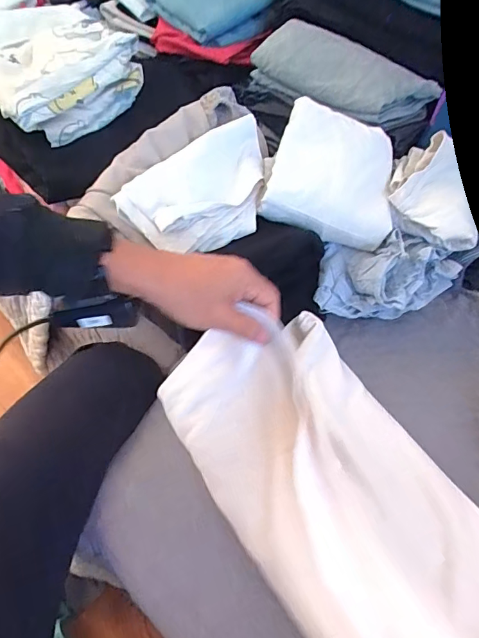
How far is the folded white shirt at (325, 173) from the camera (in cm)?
57.0
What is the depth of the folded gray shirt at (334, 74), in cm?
62.5
